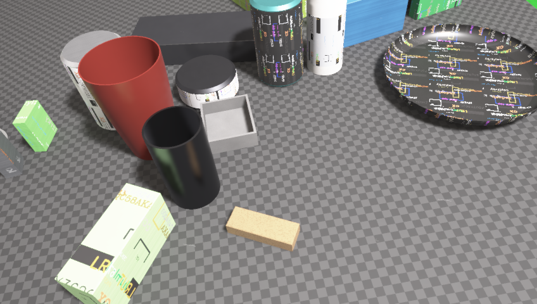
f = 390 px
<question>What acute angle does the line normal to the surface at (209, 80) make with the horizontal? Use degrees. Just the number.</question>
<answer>90</answer>
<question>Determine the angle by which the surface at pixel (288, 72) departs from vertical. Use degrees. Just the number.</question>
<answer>0</answer>
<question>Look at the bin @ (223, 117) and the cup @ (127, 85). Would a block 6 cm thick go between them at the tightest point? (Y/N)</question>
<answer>N.</answer>
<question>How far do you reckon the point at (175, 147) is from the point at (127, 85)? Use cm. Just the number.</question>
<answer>9</answer>
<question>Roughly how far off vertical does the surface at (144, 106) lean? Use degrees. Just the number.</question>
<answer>5</answer>
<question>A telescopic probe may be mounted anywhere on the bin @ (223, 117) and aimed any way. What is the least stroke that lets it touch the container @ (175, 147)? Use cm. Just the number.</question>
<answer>2</answer>
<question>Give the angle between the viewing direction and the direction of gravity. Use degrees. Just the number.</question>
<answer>41</answer>
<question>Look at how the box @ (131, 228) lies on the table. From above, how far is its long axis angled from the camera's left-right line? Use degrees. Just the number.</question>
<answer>69</answer>
